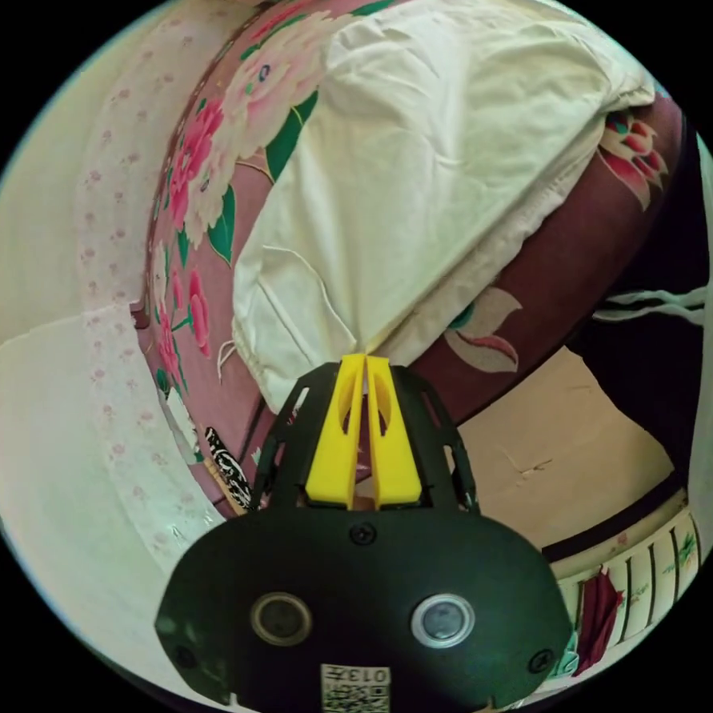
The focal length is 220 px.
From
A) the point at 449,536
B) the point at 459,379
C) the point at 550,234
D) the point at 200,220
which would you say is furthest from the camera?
the point at 200,220

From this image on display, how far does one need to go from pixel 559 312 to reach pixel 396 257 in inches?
5.26

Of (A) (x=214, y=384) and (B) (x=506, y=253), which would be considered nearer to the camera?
(B) (x=506, y=253)

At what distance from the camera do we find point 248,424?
17.68 inches

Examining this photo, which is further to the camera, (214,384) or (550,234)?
(214,384)

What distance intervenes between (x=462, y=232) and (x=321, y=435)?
14.9 cm

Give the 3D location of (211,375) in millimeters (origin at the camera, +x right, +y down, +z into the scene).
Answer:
(-390, 50, 532)

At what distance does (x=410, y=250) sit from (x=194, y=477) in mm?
1496

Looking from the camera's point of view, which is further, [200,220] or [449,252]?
[200,220]

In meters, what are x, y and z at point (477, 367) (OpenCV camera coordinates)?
(0.099, 0.009, 0.168)

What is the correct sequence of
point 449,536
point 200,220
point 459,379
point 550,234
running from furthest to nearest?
1. point 200,220
2. point 459,379
3. point 550,234
4. point 449,536

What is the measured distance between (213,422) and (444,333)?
2.578 ft

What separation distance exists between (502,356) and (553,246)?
0.306 ft

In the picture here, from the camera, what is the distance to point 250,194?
276 mm

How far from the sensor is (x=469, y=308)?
0.156m

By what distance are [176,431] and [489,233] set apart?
1.573 metres

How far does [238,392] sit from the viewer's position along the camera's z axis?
43.2 cm

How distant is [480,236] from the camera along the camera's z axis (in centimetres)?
12.2

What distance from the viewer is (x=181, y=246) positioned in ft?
1.800

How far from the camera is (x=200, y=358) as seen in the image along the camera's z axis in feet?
1.863

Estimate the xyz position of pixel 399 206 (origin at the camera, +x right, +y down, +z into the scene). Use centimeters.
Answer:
(3.2, -11.8, 15.1)

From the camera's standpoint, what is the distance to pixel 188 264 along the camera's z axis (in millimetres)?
513

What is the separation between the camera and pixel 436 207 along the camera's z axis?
13.9cm
